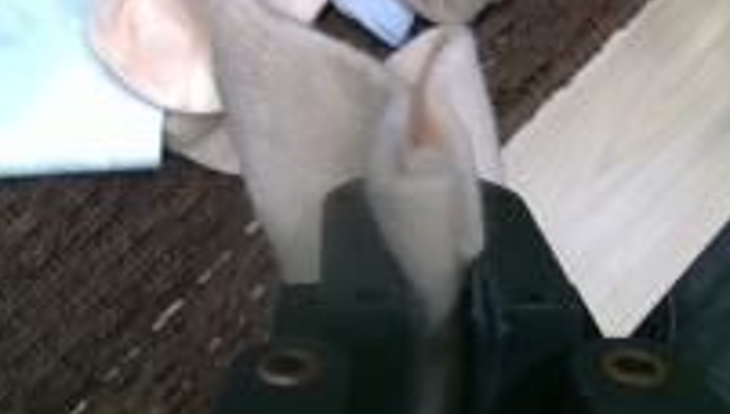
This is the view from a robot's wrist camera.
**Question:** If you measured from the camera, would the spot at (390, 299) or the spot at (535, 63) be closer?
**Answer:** spot at (390, 299)

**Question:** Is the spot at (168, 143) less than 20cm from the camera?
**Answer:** No.

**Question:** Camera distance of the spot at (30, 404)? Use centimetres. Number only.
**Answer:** 29.6

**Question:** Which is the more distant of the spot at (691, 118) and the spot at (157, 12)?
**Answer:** spot at (691, 118)

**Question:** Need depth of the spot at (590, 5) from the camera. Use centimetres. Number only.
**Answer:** 26.4

